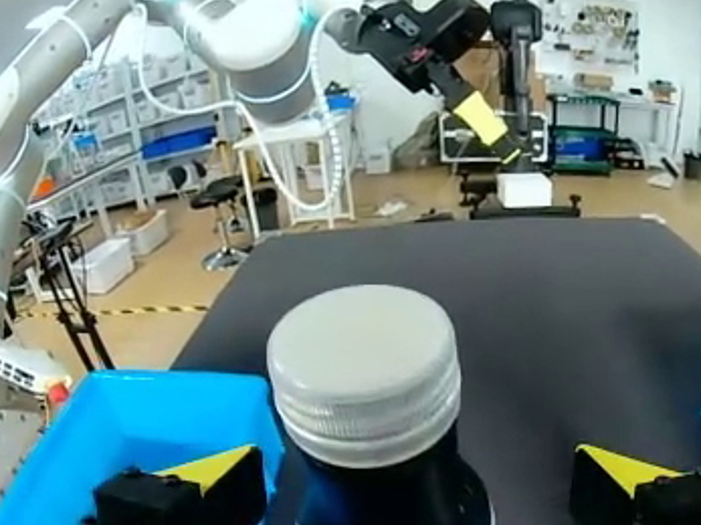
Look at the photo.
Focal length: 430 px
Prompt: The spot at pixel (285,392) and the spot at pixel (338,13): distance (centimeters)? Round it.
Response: Roughly 41 centimeters

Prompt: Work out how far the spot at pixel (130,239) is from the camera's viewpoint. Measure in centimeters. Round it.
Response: Roughly 278 centimeters

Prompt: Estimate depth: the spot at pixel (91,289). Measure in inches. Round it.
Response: Roughly 96 inches

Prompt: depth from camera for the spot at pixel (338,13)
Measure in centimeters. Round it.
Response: Roughly 38 centimeters

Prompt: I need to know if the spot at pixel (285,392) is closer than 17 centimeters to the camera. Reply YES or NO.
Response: YES

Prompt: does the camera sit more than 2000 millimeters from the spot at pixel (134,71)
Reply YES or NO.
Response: YES

